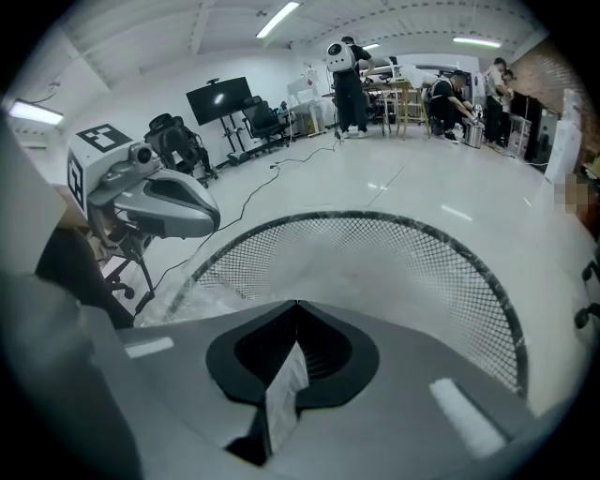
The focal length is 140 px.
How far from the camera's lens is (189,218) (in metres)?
0.109

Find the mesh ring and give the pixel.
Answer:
[450,280]

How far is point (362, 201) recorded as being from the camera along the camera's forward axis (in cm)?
58.0

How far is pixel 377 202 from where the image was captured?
550mm

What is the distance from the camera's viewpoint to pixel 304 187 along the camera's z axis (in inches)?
32.72

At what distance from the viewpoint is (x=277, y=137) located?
304.6 centimetres

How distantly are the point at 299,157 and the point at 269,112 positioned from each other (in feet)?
6.145

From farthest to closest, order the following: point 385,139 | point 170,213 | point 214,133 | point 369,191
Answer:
point 214,133 → point 385,139 → point 369,191 → point 170,213

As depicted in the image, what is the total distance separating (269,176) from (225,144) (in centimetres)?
236.3

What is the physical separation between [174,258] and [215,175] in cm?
213.6

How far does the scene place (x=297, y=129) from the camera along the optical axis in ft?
11.198

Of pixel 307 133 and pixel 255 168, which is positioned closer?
pixel 255 168

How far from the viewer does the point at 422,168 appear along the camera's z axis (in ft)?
2.267

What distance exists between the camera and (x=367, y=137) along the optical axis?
167.5 centimetres

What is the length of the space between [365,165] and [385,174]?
21.5 cm

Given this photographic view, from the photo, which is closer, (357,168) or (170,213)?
(170,213)

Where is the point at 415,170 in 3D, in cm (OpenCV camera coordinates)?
(71.3, -39.9, 68.5)

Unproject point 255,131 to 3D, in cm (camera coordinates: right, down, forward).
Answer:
(-79.8, -184.0, 214.0)
